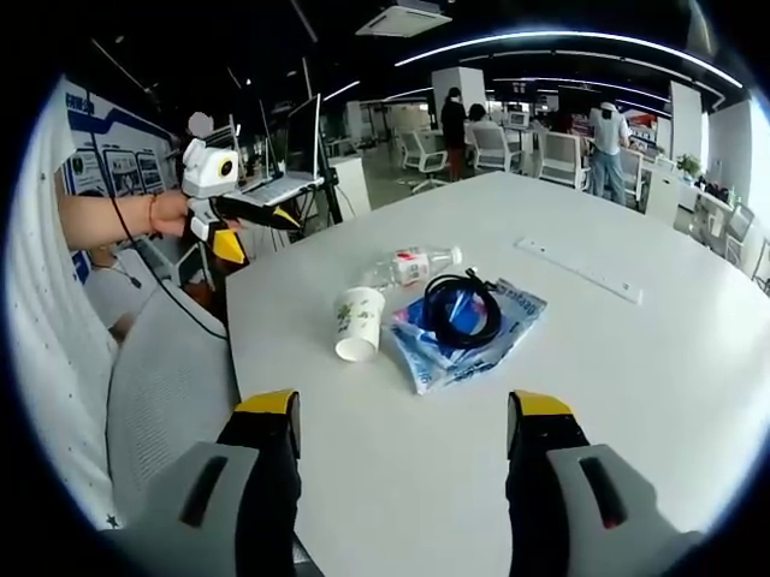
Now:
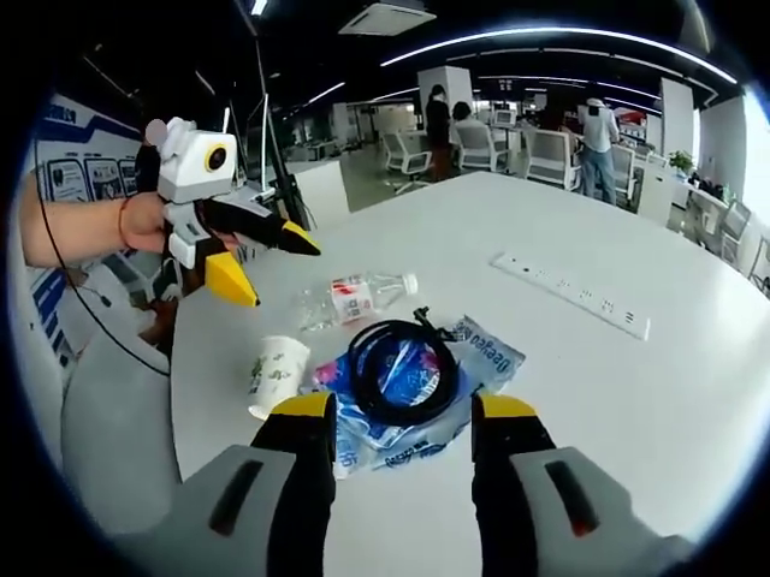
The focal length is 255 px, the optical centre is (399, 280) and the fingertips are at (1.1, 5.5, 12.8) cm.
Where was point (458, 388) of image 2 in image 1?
[501, 326]
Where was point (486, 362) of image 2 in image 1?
[519, 308]
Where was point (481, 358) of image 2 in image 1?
[515, 306]
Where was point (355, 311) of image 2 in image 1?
[415, 274]
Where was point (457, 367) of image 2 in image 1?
[499, 311]
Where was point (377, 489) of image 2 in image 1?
[447, 399]
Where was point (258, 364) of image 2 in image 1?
[344, 309]
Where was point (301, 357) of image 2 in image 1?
[380, 304]
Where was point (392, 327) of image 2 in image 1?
[452, 280]
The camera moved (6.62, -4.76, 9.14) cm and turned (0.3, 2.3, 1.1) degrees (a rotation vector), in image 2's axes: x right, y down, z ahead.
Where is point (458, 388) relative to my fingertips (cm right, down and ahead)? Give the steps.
Same point in image 1: (501, 326)
Lens distortion: too large to triangulate
Depth ≈ 23.1 cm
Right of the camera ≈ 5.9 cm
Down from the camera ≈ 10.8 cm
Offset = (right, down, depth) - fingertips = (5.9, 10.8, 23.1) - (1.1, 5.5, 12.8) = (4.8, 5.3, 10.3) cm
Between the fingers? no
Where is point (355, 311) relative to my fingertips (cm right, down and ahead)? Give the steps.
Same point in image 1: (415, 274)
Lens distortion: small
Without the rotation = (415, 274) rotated by (-0.3, -2.3, -1.1) degrees = (405, 275)
Shift in x = 405 - 355 = 50 px
Pixels from centre = 405 - 399 = 6 px
Depth = (focal length · move right - pixels from centre · move ahead) / shift = (255 · 6.62 - 6 · 9.14) / 50 = (1688.1 - 54.84) / 50 = 1633.26 / 50 = 32.7 cm
Right of the camera ≈ -5.7 cm
Down from the camera ≈ 4.2 cm
Offset = (right, down, depth) - fingertips = (-5.7, 4.2, 32.7) - (1.1, 5.5, 12.8) = (-6.8, -1.3, 19.9) cm
Between the fingers? no
